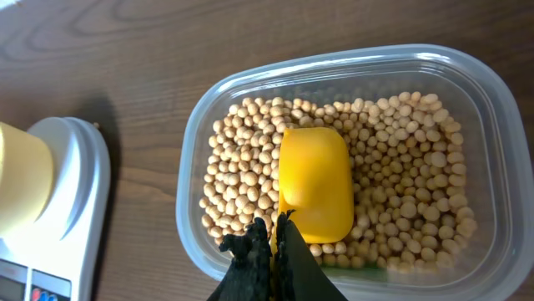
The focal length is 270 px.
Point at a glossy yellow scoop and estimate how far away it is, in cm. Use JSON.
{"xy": [315, 180], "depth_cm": 12.7}
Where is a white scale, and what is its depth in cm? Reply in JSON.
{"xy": [47, 255], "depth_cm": 26.9}
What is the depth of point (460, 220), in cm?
11.9
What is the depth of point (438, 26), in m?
0.191
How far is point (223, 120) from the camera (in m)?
0.171
